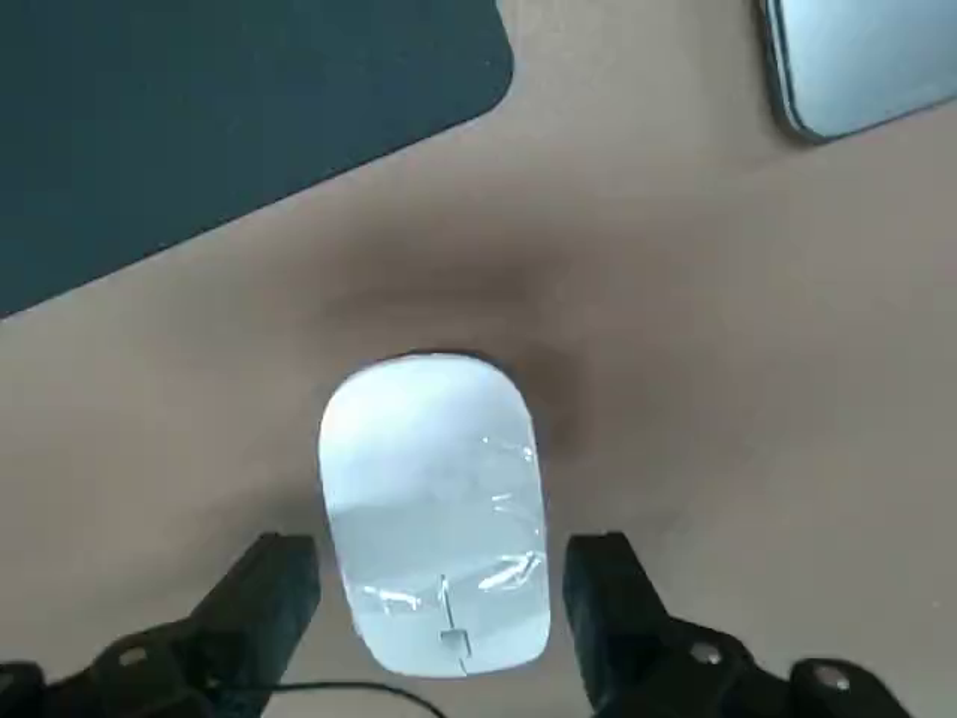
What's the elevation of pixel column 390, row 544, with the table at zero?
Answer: approximately 0.7 inches
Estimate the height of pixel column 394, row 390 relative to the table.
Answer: approximately 0.7 inches
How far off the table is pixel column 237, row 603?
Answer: approximately 2.5 inches
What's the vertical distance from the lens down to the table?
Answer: approximately 5.9 inches
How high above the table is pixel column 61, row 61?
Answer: approximately 0.0 inches
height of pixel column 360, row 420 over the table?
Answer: approximately 0.7 inches
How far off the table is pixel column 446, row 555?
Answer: approximately 0.8 inches
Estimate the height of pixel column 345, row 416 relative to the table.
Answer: approximately 0.6 inches
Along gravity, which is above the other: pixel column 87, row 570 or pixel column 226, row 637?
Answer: pixel column 226, row 637
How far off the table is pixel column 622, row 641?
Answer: approximately 2.9 inches
